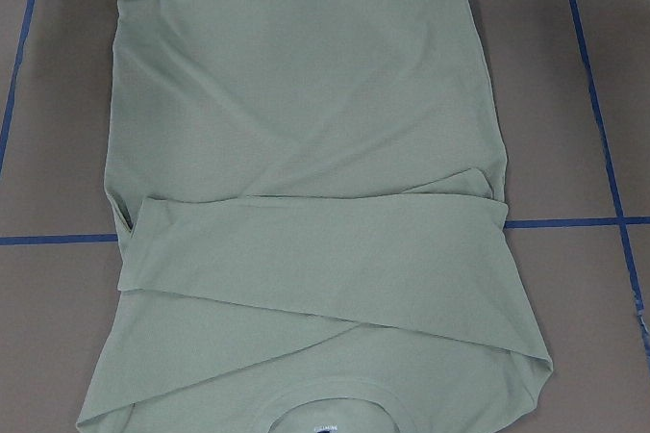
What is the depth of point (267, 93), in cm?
91.2
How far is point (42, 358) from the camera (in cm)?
75.5
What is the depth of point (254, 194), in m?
0.838
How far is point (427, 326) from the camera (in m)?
0.782
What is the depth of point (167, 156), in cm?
87.0
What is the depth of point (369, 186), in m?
0.859
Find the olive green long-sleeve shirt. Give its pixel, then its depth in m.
(314, 282), 0.800 m
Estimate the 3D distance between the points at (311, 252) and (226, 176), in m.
0.150
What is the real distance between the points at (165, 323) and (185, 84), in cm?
32.1
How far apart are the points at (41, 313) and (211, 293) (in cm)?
19.8
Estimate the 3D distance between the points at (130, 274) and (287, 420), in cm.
24.6
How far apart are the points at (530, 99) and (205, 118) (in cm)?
44.8
